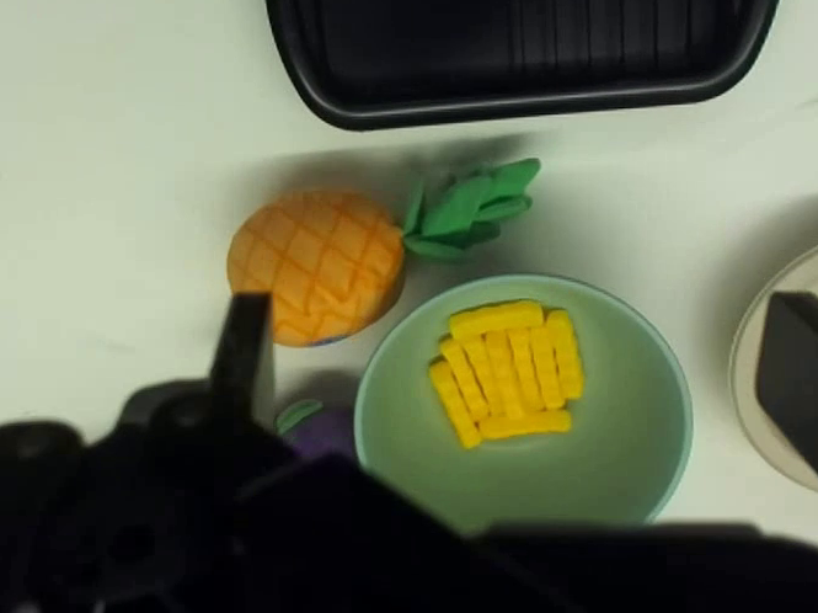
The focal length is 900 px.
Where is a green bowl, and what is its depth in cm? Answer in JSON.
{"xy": [592, 476], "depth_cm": 51.0}
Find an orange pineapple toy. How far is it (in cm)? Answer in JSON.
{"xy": [317, 245], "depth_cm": 45.9}
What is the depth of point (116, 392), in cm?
56.9
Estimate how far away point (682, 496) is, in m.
0.559
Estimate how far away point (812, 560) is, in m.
0.091
